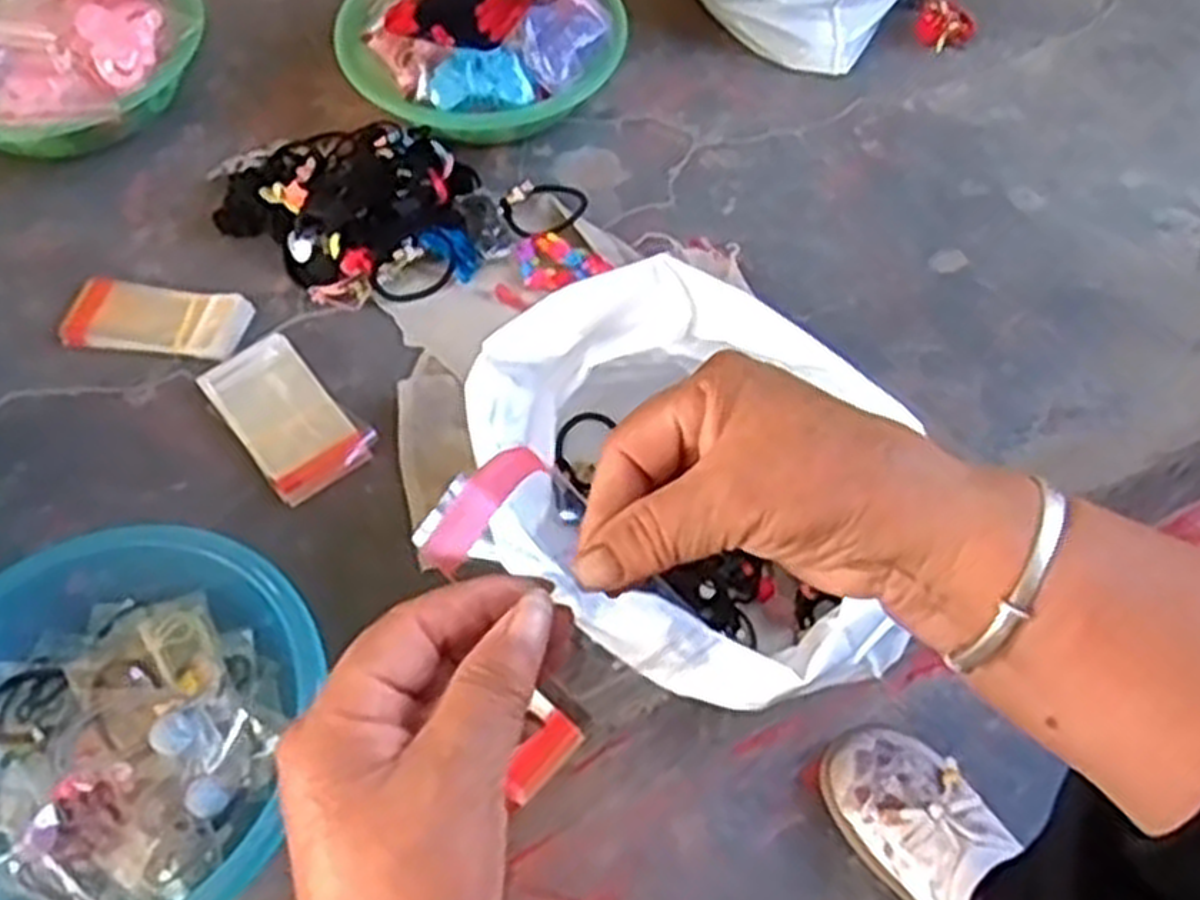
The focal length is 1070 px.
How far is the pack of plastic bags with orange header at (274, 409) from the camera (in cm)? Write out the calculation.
Endpoints: (242, 349), (338, 480)
True size ≈ 11.3 cm
Apparent size = √((338 - 242)² + (480 - 349)²) = 162 px
Depth = focal length · true size / apparent size = 1070 · 11.3 / 162 = 74.6 cm
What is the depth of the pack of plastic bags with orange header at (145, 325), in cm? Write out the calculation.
Endpoints: (67, 310), (248, 327)
True size ≈ 13.5 cm
Apparent size = √((248 - 67)² + (327 - 310)²) = 182 px
Depth = focal length · true size / apparent size = 1070 · 13.5 / 182 = 79.4 cm
